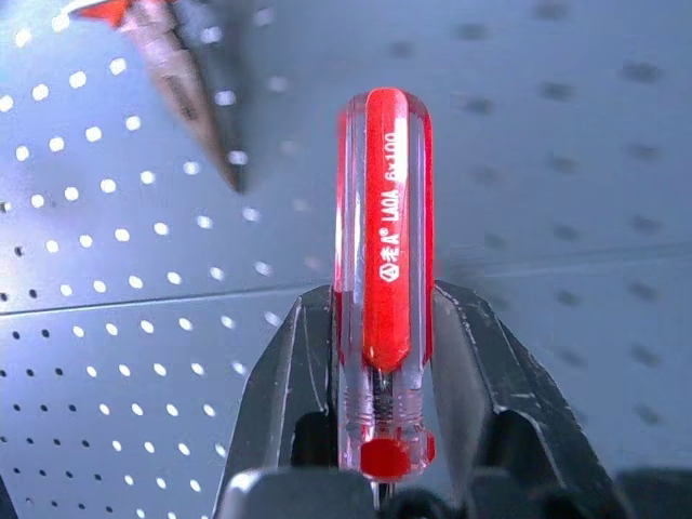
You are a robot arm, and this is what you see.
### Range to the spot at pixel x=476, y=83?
Roughly 14 centimeters.

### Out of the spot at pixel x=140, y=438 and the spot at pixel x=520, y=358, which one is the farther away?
The spot at pixel x=140, y=438.

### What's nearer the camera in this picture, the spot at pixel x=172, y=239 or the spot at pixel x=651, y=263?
The spot at pixel x=651, y=263, it seems.

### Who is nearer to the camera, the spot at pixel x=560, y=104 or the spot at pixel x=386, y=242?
The spot at pixel x=386, y=242 sits closer.

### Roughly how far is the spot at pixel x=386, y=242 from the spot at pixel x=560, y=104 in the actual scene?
Approximately 9 centimeters.

